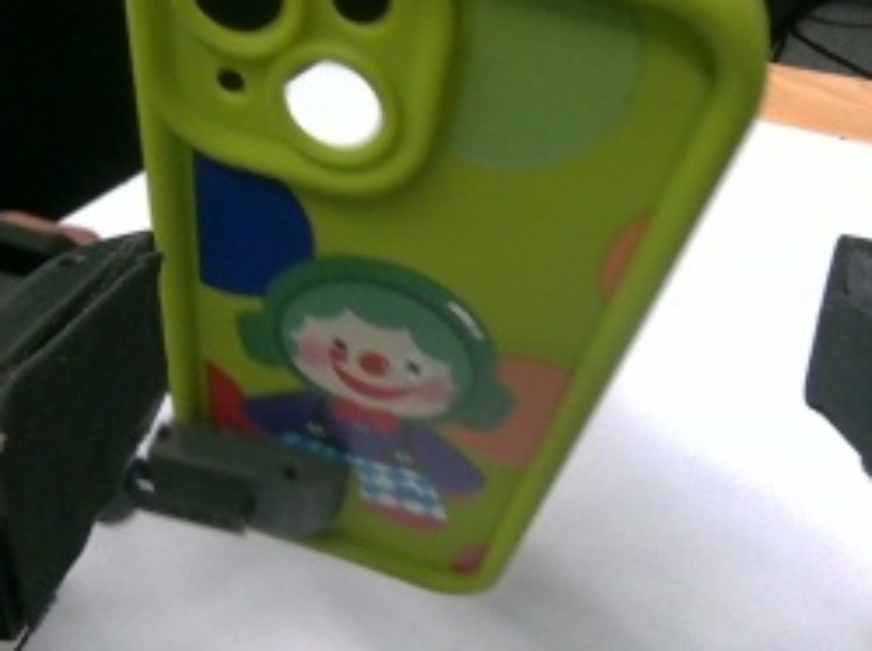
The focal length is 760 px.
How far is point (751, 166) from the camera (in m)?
0.408
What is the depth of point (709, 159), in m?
0.090
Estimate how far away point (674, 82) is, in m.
0.086
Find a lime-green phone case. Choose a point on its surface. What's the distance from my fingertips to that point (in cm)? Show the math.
Where the fingertips would meet: at (468, 273), depth ≈ 11.2 cm
Lime-green phone case: at (418, 257), depth ≈ 11.1 cm
Ahead = object depth − fingertip depth = 11.1 − 11.2 = -0.1 cm
Right of the fingertips ≈ -0.7 cm
Down from the fingertips ≈ -0.2 cm
Total distance = √(ahead² + right² + down²) = √((-0.1)² + (-0.7)² + (-0.2)²) = 0.7 cm
